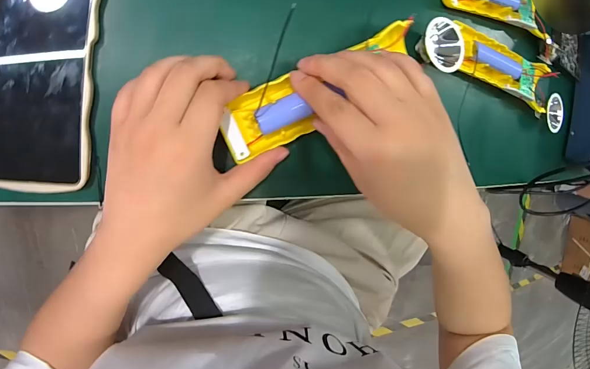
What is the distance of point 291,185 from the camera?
10.75 inches

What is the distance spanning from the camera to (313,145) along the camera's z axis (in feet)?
0.902

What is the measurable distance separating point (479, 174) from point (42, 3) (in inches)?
15.93

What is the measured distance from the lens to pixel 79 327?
0.732 ft

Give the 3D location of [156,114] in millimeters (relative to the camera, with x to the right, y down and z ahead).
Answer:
(-76, -39, 188)

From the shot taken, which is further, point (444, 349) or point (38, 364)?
point (444, 349)

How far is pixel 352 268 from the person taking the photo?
45.8 centimetres

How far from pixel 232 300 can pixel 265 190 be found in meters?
0.132

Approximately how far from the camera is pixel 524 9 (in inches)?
11.55

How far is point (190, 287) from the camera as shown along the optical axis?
325 millimetres

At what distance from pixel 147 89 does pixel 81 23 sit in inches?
2.63

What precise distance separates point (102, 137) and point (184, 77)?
7.7cm

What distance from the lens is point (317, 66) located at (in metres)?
0.211

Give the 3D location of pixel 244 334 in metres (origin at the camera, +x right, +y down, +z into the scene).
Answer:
(-0.036, 0.118, 0.267)

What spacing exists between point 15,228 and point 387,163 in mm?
1035

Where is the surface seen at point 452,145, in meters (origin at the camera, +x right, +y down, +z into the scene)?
(0.099, -0.023, 0.212)

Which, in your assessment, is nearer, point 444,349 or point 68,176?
point 68,176

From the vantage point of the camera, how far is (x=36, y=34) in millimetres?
172

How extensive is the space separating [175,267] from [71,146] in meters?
0.160

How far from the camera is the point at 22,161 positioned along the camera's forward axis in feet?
0.621
